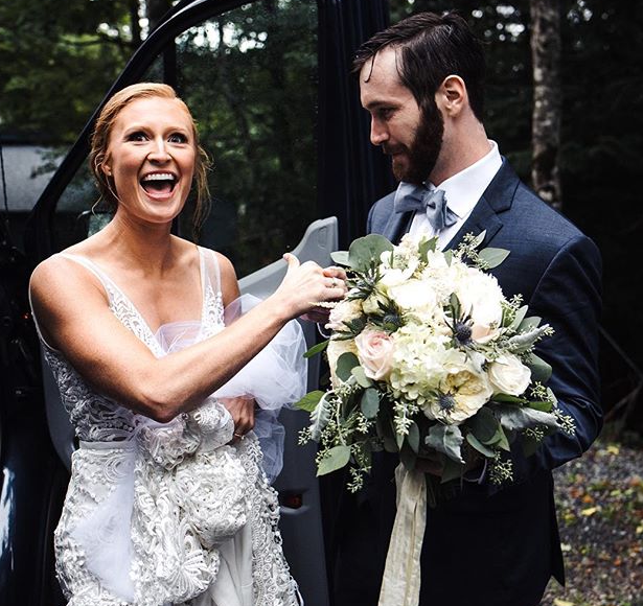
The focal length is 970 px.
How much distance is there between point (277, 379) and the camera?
2.43m

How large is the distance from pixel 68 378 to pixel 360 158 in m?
1.08

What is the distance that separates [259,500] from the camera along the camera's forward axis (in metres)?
2.39

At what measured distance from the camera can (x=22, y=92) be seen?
758cm

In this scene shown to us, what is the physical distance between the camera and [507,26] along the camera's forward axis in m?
8.12

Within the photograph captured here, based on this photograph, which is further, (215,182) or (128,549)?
(215,182)

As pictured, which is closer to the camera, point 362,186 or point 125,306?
point 125,306

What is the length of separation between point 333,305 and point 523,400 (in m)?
0.46

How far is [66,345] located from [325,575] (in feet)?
3.71

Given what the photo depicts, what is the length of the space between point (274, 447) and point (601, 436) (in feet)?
19.5

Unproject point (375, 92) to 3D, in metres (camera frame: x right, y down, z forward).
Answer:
(0.13, -0.52, 2.39)

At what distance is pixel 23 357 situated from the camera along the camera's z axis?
2.87 metres

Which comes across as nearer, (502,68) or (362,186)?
(362,186)

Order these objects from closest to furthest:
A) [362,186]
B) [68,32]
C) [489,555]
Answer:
[489,555]
[362,186]
[68,32]

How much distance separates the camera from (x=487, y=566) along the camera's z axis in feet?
7.72

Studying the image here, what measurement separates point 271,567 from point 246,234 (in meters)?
1.12

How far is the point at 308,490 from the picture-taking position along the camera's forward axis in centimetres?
283

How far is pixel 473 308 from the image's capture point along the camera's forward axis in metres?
1.90

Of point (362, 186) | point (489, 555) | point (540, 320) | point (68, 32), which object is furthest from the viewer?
point (68, 32)

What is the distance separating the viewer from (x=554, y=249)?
7.25ft

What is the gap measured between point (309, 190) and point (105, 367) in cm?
109

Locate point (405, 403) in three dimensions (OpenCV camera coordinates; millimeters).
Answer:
(163, 196, 1879)

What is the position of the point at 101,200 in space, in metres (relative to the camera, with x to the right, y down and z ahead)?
(-0.61, -0.29, 2.69)
